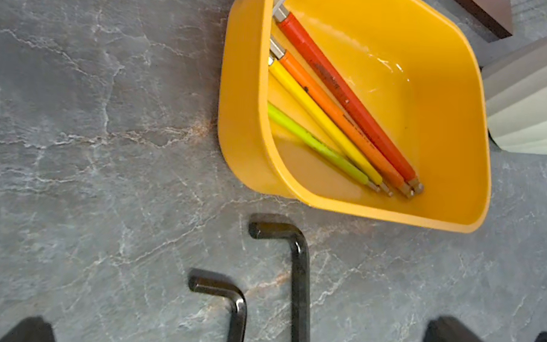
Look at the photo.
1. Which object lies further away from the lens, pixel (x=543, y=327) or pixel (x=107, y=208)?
pixel (x=543, y=327)
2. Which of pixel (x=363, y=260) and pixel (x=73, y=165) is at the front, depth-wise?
pixel (x=73, y=165)
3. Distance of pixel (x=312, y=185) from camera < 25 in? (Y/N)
Y
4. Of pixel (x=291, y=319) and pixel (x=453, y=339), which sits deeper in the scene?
pixel (x=291, y=319)
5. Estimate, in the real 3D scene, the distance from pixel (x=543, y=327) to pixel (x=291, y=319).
~16.0 in
